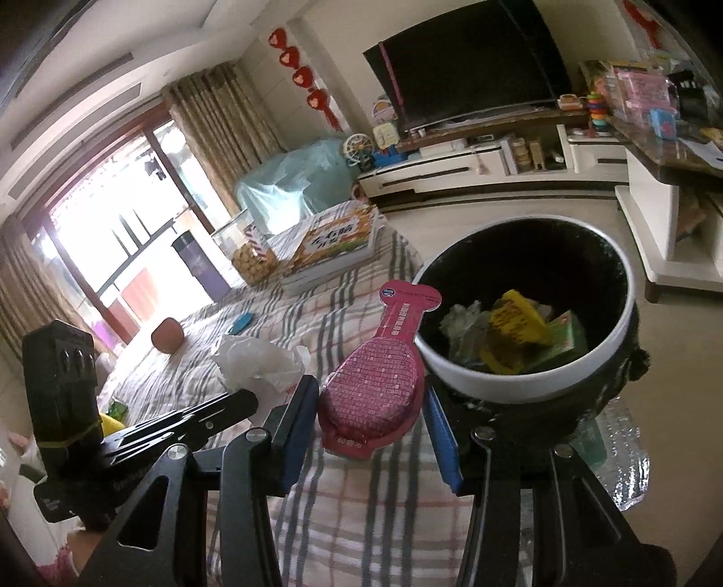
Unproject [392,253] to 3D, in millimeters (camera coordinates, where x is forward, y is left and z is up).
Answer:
(371, -33, 76)

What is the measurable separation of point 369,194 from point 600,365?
2099mm

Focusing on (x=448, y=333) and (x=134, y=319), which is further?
(x=134, y=319)

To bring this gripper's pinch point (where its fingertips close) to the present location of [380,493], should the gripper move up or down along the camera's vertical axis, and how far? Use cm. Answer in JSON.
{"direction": "down", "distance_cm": 7.8}

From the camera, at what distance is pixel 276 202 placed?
1974 mm

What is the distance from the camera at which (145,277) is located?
98.93 inches

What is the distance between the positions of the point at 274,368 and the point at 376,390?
9.0 cm

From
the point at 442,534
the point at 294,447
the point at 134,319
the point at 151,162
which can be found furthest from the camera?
the point at 134,319

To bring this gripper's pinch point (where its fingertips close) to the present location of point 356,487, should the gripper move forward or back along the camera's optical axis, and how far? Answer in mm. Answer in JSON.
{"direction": "forward", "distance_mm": 26}

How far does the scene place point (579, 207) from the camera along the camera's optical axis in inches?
39.46

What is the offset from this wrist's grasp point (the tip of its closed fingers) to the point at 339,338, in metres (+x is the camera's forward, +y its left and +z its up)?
(0.146, 0.029, 0.008)

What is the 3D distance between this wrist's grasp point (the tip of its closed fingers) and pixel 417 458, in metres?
0.068

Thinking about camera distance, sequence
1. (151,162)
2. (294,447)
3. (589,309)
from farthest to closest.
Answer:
(151,162) > (589,309) > (294,447)

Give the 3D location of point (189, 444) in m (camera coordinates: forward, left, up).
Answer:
(0.113, 0.095, -0.072)

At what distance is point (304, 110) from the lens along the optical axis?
79.85 inches

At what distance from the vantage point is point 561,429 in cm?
12.5

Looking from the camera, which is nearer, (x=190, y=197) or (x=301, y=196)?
(x=301, y=196)

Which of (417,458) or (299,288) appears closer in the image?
(417,458)

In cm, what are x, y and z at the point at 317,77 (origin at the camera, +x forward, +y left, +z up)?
(165.3, 40.4, 188.4)

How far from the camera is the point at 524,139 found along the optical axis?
3.840 feet

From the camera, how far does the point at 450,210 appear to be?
1.559 m

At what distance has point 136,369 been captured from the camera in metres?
0.637

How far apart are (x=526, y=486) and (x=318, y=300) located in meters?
0.321

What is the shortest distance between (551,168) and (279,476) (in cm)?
175.3

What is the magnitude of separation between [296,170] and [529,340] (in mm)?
2183

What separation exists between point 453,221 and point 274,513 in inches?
60.35

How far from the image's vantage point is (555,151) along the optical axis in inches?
44.73
